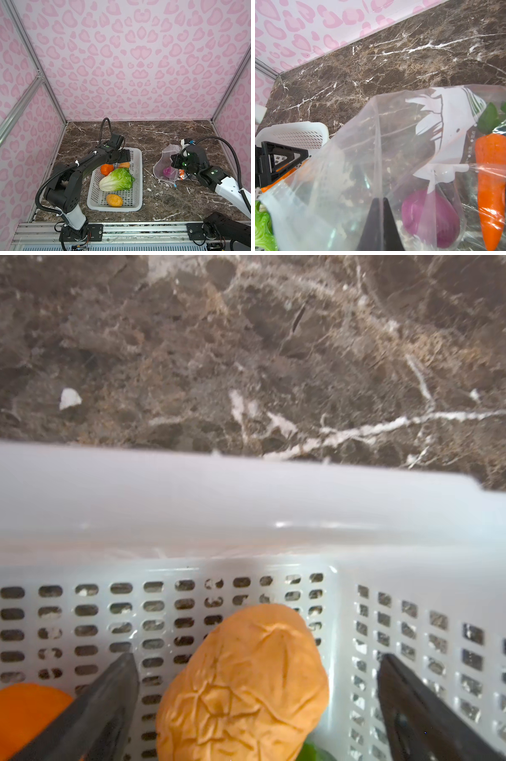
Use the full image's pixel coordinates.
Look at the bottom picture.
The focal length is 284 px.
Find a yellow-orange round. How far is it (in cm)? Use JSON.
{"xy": [242, 688], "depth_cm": 10.2}
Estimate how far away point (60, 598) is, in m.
0.138
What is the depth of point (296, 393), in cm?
17.2
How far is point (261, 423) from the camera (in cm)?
16.7
